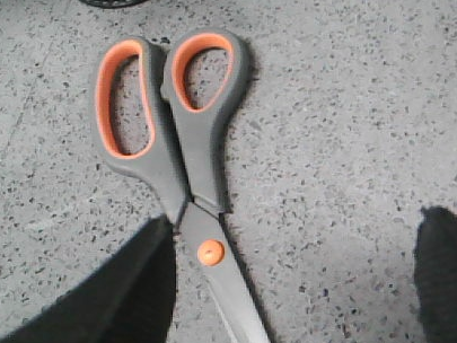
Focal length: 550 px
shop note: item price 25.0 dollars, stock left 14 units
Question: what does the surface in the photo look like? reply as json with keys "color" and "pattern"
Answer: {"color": "grey", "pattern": "speckled"}

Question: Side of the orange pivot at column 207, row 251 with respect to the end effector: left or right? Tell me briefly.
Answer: My answer: left.

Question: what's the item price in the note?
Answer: the item price is 25.0 dollars.

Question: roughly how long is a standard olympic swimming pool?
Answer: an olympic swimming pool is 50 meters long.

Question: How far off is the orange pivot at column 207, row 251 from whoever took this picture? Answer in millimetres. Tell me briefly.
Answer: It's about 218 millimetres away.

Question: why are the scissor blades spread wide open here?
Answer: they aren't spread open, the scissors are closed.

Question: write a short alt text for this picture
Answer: a pair of scissors lying on a countertop, seen between dark gripper fingers.

